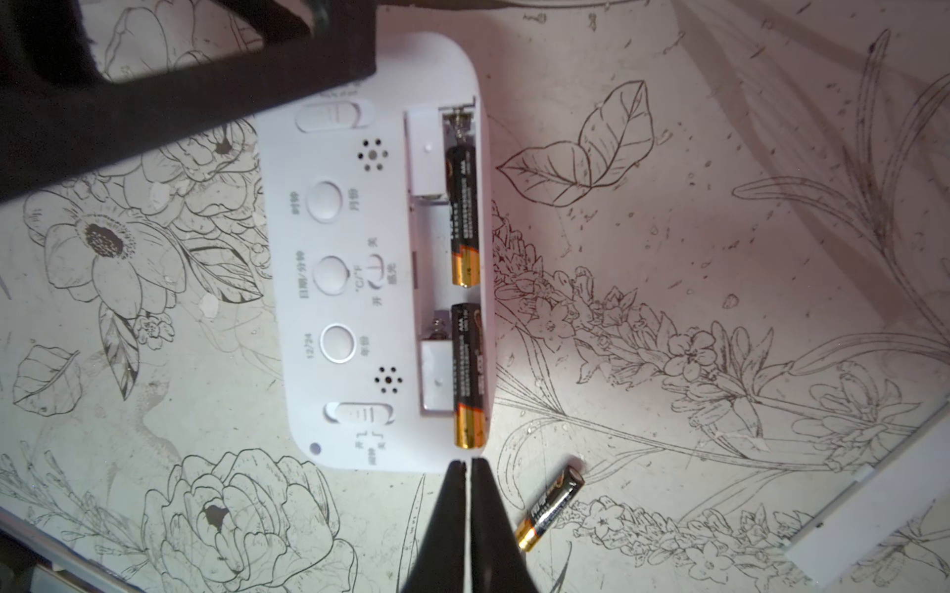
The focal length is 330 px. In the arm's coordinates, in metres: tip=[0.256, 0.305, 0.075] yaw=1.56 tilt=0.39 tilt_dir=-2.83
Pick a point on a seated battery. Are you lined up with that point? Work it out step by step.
Seated battery: at (468, 379)
Going straight down, the gripper lands at: (475, 444)
Error right in the image ≈ -0.003 m
Error up in the image ≈ 0.021 m
Image right, in the arm's axes = (cos(yaw), sin(yaw)) = (cos(1.56), sin(1.56)) = (0.011, 1.000)
Image up, in the arm's axes = (-sin(yaw), cos(yaw)) = (-1.000, 0.011)
Move = error right × image right + error up × image up = -0.003 × (0.011, 1.000) + 0.021 × (-1.000, 0.011) = (-0.021, -0.003) m
Target = tip + move = (0.256, 0.305) + (-0.021, -0.003) = (0.235, 0.302) m
Length of the move = √((-0.021)² + (-0.003)²) = 0.021 m
Lined up (within 0.02 m)? 0.021 ≥ 0.02, so no
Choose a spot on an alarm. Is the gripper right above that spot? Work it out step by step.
Alarm: at (359, 245)
Going straight down, the gripper lands at: (475, 444)
Error right in the image ≈ -0.039 m
Error up in the image ≈ 0.063 m
Image right, in the arm's axes = (cos(yaw), sin(yaw)) = (cos(1.56), sin(1.56)) = (0.011, 1.000)
Image up, in the arm's axes = (-sin(yaw), cos(yaw)) = (-1.000, 0.011)
Move = error right × image right + error up × image up = -0.039 × (0.011, 1.000) + 0.063 × (-1.000, 0.011) = (-0.063, -0.038) m
Target = tip + move = (0.256, 0.305) + (-0.063, -0.038) = (0.193, 0.267) m
Length of the move = √((-0.063)² + (-0.038)²) = 0.074 m
Lined up (within 0.02 m)? 0.074 ≥ 0.02, so no
